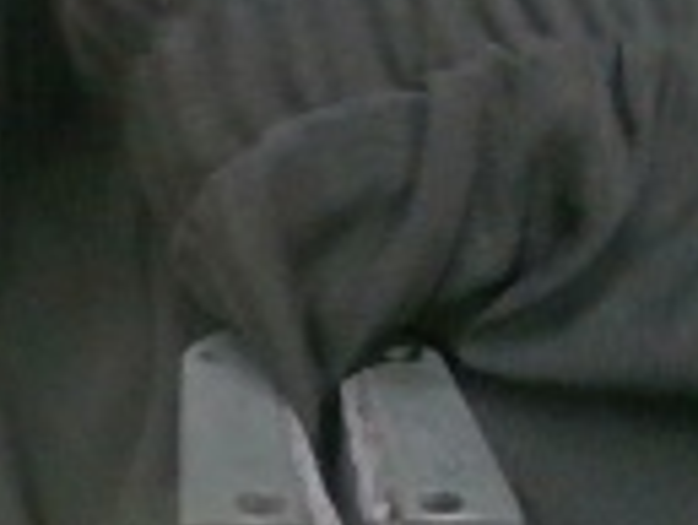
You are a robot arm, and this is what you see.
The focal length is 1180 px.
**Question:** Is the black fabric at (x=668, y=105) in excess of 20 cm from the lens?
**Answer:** No.

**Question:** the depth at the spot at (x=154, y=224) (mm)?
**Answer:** 122 mm.

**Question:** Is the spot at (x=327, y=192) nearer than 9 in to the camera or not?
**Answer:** Yes.

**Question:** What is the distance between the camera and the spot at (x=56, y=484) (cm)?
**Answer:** 12.1 cm.

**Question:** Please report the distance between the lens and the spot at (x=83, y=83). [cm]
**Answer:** 13.0 cm.

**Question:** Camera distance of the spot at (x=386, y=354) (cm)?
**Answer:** 11.2 cm.

